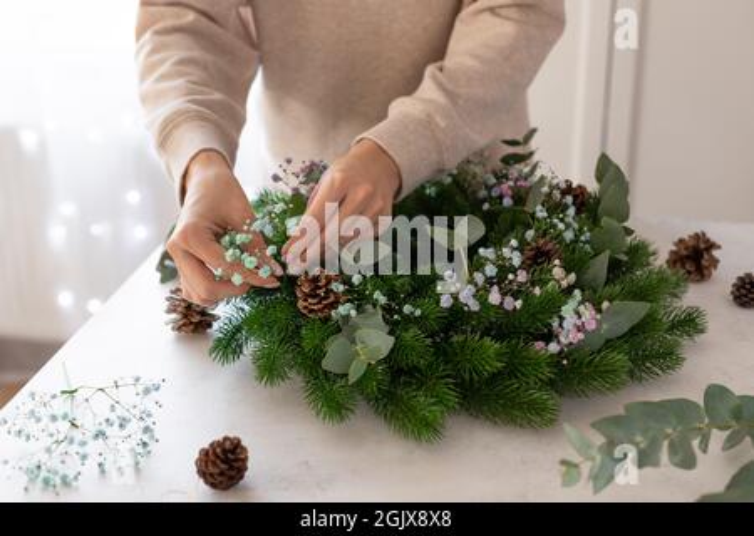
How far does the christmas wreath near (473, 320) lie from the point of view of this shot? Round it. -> 127 cm.
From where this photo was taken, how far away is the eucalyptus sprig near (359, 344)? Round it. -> 124 cm.
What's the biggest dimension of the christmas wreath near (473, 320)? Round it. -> 42 cm.
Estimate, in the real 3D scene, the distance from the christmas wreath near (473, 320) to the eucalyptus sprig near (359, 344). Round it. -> 11 cm.
